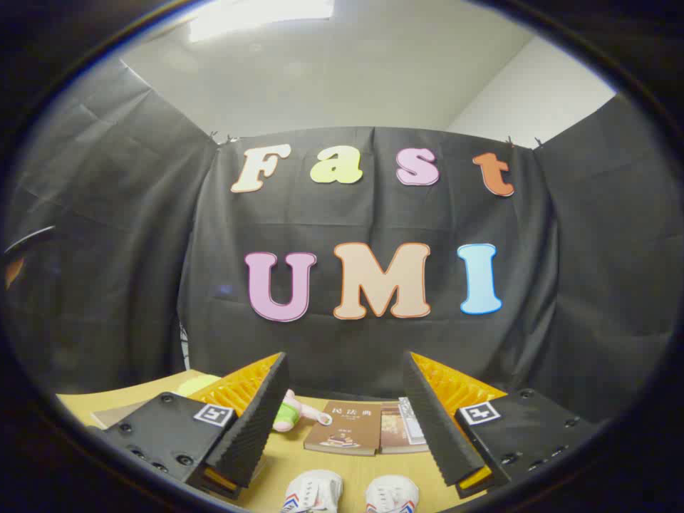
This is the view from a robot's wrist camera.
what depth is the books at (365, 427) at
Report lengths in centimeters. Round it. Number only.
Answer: 44
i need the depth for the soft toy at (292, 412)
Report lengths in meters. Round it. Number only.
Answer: 0.45
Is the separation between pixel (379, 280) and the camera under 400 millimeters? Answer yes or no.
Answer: No
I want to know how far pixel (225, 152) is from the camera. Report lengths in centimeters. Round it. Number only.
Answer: 120
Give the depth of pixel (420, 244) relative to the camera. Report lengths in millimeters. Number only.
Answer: 894
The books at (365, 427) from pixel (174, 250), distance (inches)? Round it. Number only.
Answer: 44
